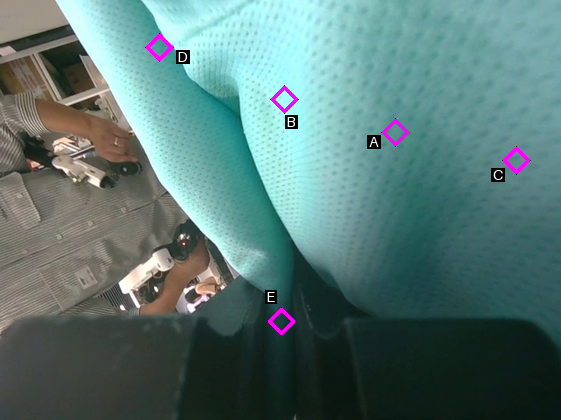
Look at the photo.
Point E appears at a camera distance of 9 cm.
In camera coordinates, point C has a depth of 6 cm.
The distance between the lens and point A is 7 cm.
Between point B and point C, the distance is 5 cm.
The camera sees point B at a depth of 8 cm.
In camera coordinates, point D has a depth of 9 cm.
